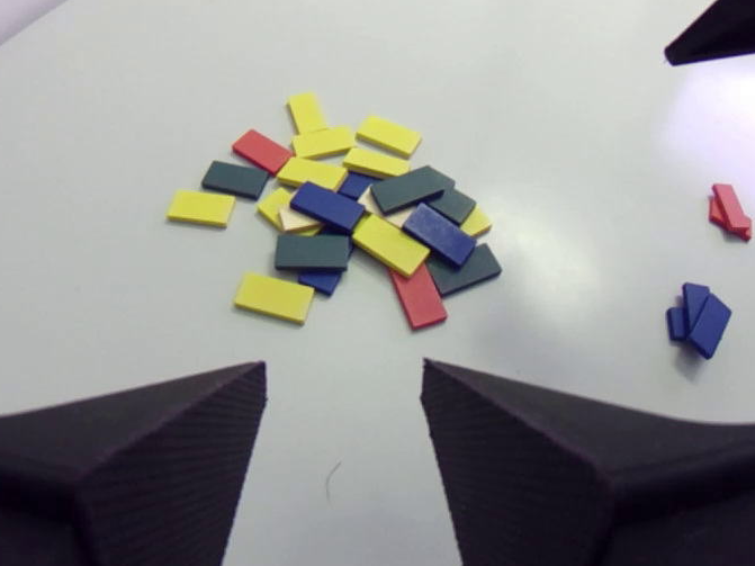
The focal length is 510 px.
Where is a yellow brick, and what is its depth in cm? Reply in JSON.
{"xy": [275, 296], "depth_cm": 28.8}
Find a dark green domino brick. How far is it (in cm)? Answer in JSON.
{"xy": [230, 178], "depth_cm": 33.5}
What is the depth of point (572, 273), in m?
0.296
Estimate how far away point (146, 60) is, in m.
0.418
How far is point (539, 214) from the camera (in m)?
0.320
